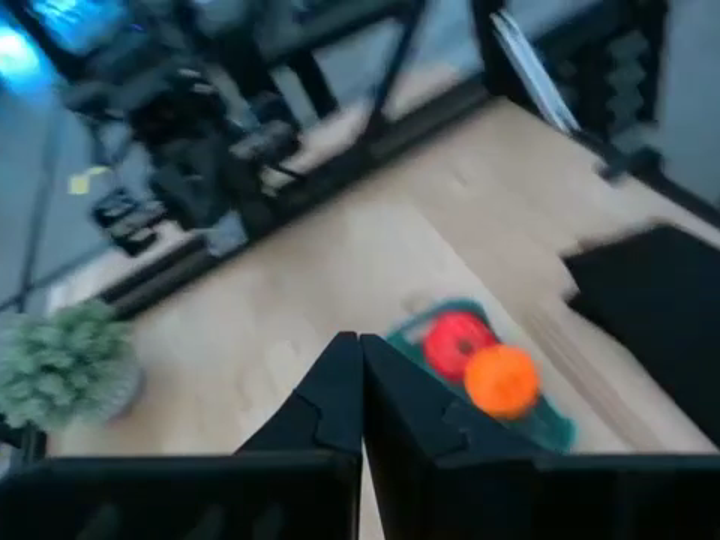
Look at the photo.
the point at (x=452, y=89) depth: 69cm
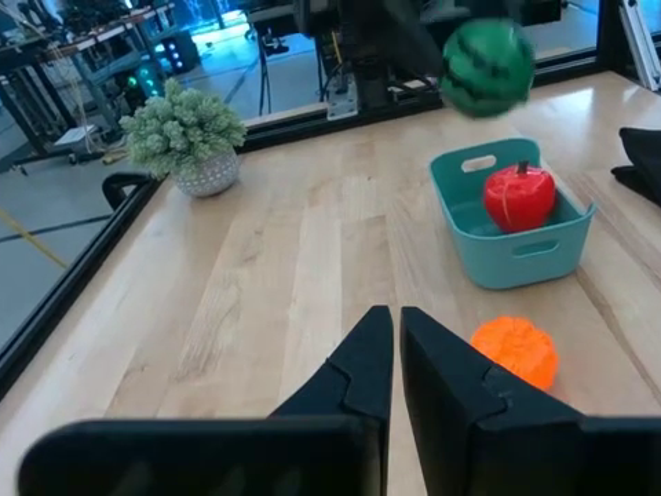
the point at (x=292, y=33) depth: 116cm
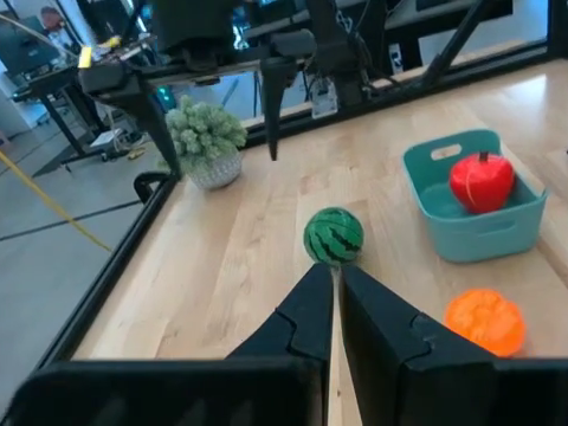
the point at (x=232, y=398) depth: 4cm
